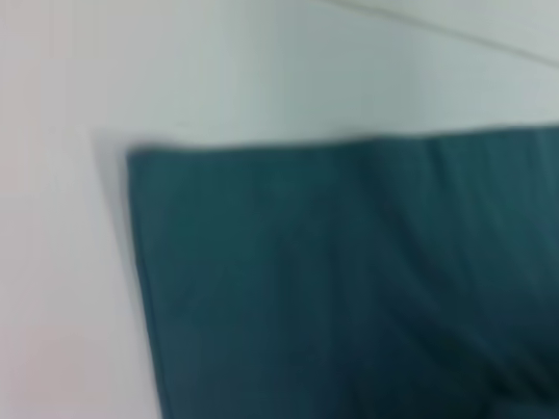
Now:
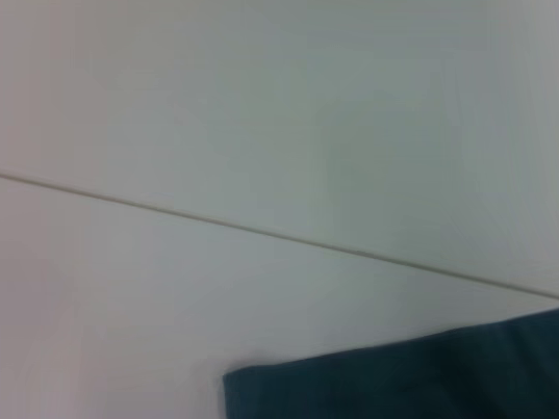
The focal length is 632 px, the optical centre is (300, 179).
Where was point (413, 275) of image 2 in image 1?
[330, 5]
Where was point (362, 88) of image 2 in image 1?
out of view
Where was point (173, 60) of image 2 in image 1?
out of view
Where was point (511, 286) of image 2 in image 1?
[422, 22]
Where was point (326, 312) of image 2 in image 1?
[243, 36]
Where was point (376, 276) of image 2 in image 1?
[293, 4]
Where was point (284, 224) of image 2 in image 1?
out of view
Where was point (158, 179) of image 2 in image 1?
out of view
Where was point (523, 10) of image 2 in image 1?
out of view
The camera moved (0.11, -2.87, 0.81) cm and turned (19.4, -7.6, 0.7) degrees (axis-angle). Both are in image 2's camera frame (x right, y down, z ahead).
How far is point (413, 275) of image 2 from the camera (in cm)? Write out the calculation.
Match in image 1: (330, 5)
Lens distortion: small
Corrected for the turn = (330, 5) rotated by (-19.4, 7.6, -0.7) degrees = (413, 222)
Disparity in y = 222 - 275 = -53 px
Pixels from centre = 222 - 179 = 43 px
Depth = (focal length * move down - pixels from centre * move ahead) / disparity = (632 * (-2.87) - 43 * 0.81) / (-53) = (-1813.84 - 34.83) / (-53) = -1848.67 / (-53) = 34.9 cm
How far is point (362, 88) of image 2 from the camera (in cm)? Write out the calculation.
Match in image 1: out of view, so can't triangulate
Estimated depth: about 43.3 cm
